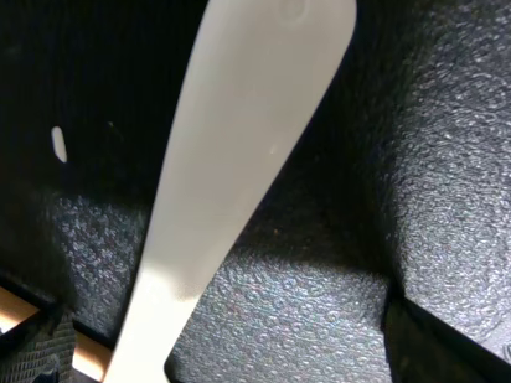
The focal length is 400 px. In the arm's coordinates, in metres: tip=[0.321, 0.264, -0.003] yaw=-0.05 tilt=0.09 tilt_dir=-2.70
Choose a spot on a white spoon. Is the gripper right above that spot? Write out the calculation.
White spoon: at (273, 39)
Spot straight below the gripper: (230, 317)
Offset right in the picture: about 0.008 m
Offset up in the picture: about 0.066 m
Picture right, in the arm's axes = (cos(yaw), sin(yaw)) = (cos(-0.05), sin(-0.05)) = (0.999, -0.050)
Picture up, in the arm's axes = (-sin(yaw), cos(yaw)) = (0.050, 0.999)
Move = offset right * picture right + offset up * picture up = 0.008 * (0.999, -0.050) + 0.066 * (0.050, 0.999) = (0.011, 0.066) m
Target = tip + move = (0.321, 0.264) + (0.011, 0.066) = (0.332, 0.330) m
Distance to move = sqrt(0.011^2 + 0.066^2) = 0.067 m
Lined up (within 0.02 m)? 0.067 >= 0.02, so no
